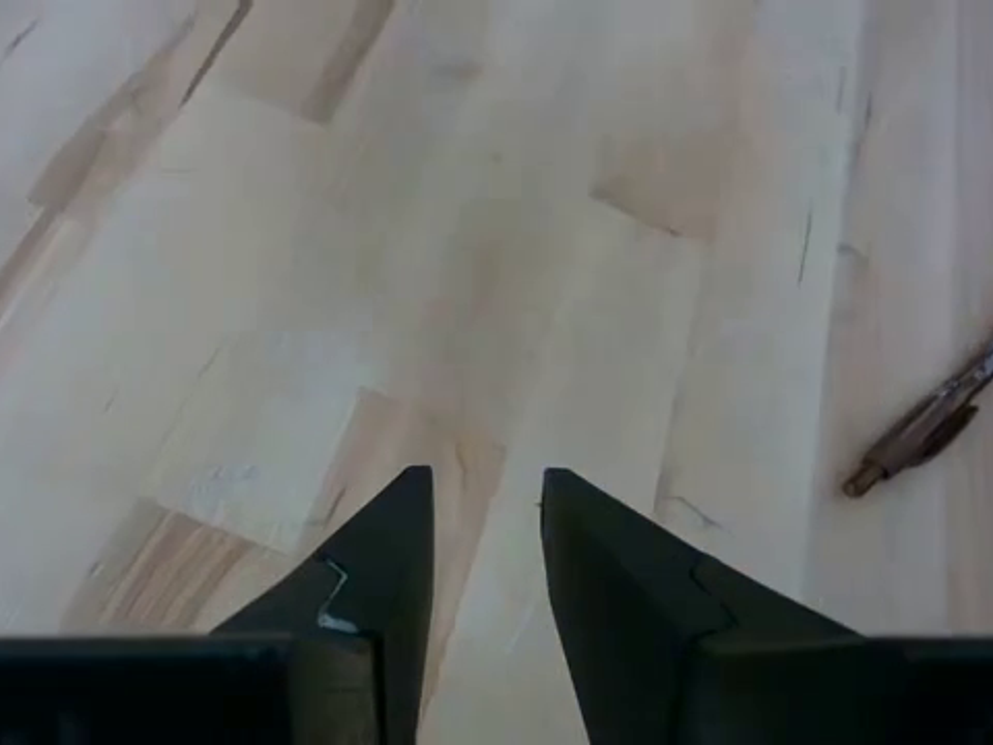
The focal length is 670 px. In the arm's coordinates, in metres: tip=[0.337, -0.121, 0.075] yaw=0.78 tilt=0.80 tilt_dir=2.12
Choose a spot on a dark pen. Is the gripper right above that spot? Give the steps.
Dark pen: pixel (934, 423)
Spot straight below the gripper: (407, 563)
Error right in the picture ~ 0.170 m
Error up in the picture ~ 0.048 m
Picture right, in the arm's axes = (cos(yaw), sin(yaw)) = (cos(0.78), sin(0.78)) = (0.711, 0.703)
Picture up, in the arm's axes = (-sin(yaw), cos(yaw)) = (-0.703, 0.711)
Move = error right * picture right + error up * picture up = 0.170 * (0.711, 0.703) + 0.048 * (-0.703, 0.711) = (0.087, 0.154) m
Goal = tip + move = (0.337, -0.121) + (0.087, 0.154) = (0.424, 0.033) m
Distance to move = sqrt(0.087**2 + 0.154**2) = 0.177 m
Lined up (within 0.02 m)? 0.177 >= 0.02, so no
